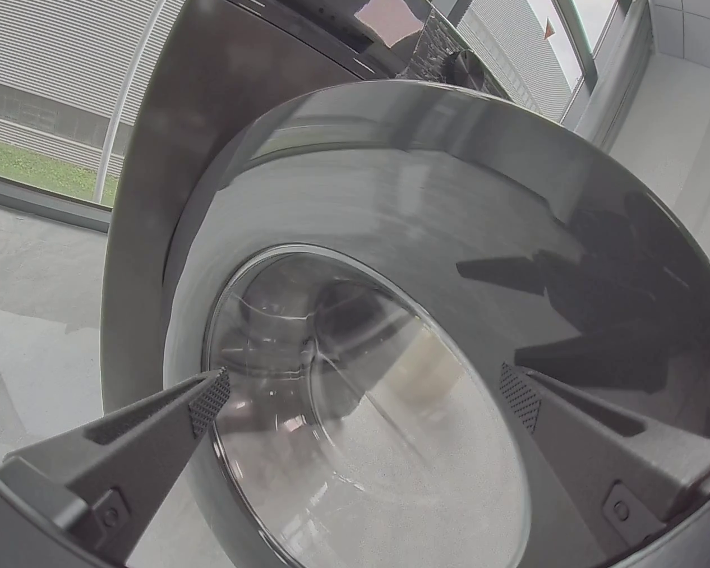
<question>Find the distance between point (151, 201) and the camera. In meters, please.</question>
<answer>Approx. 0.245 m</answer>
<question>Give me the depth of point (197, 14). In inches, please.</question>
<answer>Approx. 6.0 in</answer>
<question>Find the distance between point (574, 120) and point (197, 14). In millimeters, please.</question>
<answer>Approx. 2358 mm</answer>
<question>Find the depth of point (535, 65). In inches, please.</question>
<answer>Approx. 45.4 in</answer>
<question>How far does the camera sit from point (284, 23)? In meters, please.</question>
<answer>Approx. 0.185 m</answer>
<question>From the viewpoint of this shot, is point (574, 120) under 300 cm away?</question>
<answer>Yep</answer>
